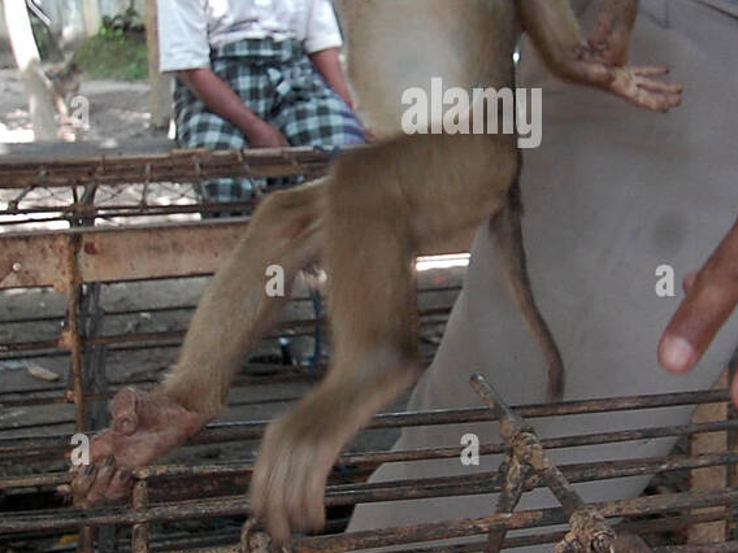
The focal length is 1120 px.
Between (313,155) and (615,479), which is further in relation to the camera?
(313,155)

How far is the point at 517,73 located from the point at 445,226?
342mm

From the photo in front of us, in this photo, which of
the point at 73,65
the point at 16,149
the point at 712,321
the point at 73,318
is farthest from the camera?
the point at 73,65

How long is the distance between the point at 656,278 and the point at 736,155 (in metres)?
0.20

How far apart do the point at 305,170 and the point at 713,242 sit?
5.13 feet

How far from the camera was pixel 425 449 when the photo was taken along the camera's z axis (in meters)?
1.35

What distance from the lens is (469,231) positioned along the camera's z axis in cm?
170

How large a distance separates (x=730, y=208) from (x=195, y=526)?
189cm

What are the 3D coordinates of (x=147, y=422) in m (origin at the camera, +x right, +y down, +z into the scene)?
(-0.29, 0.19, 1.53)

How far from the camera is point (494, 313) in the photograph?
163cm

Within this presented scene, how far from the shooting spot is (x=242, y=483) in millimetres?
2461

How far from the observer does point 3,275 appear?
7.45ft

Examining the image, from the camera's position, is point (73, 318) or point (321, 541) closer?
point (321, 541)

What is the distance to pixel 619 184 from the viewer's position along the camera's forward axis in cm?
153

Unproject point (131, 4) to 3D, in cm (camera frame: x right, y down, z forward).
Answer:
(-255, -295, 1214)

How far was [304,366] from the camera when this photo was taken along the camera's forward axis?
11.8 feet

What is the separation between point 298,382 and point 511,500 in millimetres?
2556

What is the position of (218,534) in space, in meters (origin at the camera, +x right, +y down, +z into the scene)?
(-0.30, 0.52, 2.38)

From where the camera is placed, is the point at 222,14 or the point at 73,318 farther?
the point at 222,14

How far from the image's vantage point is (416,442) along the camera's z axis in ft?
5.80

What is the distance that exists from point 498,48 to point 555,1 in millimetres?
116

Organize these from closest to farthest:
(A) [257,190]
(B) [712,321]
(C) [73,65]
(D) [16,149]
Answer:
(B) [712,321] < (A) [257,190] < (D) [16,149] < (C) [73,65]

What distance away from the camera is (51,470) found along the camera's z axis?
1.40m
